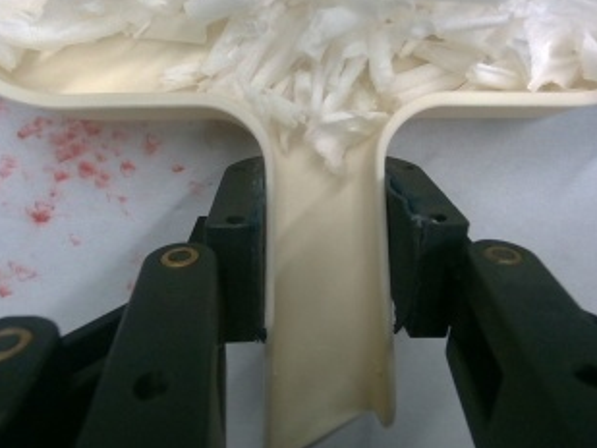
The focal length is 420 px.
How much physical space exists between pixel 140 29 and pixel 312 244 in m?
0.063

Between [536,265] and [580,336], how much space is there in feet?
0.048

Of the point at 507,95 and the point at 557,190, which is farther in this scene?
the point at 557,190

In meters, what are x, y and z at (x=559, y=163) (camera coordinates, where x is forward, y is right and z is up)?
(0.112, 0.070, 0.016)

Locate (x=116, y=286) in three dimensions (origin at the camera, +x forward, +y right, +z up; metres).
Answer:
(0.108, -0.047, -0.016)

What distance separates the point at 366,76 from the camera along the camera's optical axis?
0.097 metres

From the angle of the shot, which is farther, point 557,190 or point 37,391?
point 557,190

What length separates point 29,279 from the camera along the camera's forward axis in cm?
10.7

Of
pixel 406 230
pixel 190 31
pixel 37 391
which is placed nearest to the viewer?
pixel 37 391

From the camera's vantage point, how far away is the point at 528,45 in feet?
0.309

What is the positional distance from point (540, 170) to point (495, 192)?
1.3cm

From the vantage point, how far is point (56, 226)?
108 mm

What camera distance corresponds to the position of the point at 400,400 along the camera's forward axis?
108 millimetres

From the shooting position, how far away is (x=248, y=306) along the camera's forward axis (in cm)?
7.3

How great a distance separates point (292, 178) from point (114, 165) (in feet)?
0.159

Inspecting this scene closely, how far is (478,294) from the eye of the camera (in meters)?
0.062

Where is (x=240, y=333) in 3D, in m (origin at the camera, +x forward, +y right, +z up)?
(0.075, -0.010, -0.019)

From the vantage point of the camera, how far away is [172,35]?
3.80 inches

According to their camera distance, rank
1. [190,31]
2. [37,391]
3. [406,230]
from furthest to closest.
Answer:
[190,31]
[406,230]
[37,391]

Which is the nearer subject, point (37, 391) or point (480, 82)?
point (37, 391)

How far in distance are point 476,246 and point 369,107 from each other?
4.3 centimetres

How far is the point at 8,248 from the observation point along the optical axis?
0.107 meters

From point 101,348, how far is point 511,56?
10.2 centimetres
